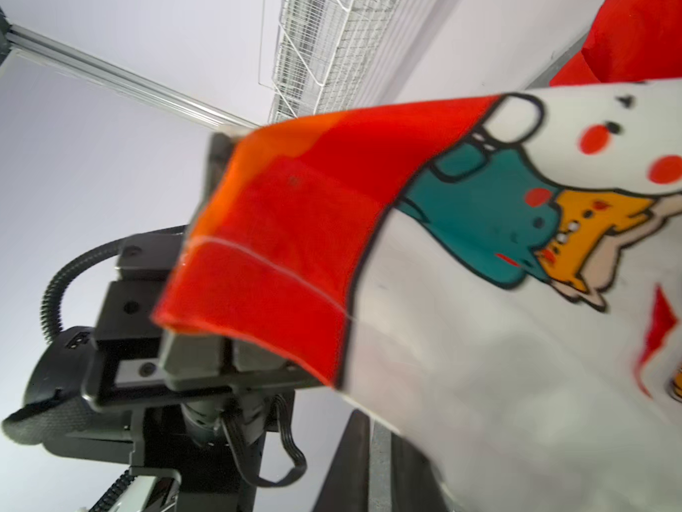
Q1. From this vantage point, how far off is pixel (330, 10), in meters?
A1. 0.522

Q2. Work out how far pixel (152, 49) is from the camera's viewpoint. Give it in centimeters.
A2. 72.7

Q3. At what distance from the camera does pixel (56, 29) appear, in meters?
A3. 0.763

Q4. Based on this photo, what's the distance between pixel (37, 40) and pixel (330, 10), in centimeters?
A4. 69.1

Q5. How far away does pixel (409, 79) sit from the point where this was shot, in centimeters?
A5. 60.9

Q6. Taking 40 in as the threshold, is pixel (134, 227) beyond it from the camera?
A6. No

